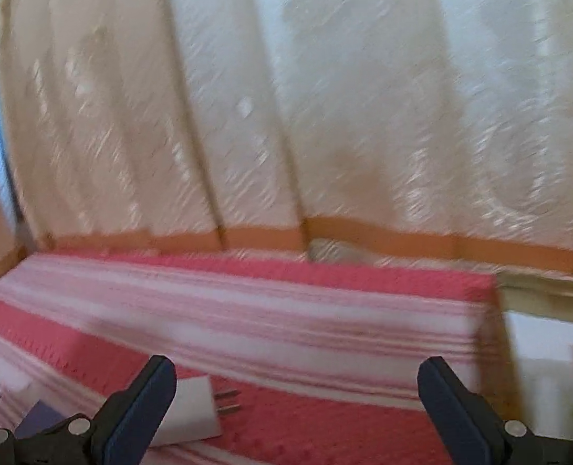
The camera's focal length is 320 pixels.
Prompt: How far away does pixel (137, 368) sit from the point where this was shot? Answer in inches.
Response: 8.2 in

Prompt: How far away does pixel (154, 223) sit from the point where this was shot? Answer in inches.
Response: 14.1 in

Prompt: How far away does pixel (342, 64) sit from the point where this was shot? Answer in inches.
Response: 10.0 in

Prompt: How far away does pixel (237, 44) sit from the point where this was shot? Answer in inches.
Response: 9.4 in

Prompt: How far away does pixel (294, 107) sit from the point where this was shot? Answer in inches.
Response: 12.0 in

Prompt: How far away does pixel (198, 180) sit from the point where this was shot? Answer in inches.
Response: 12.6 in

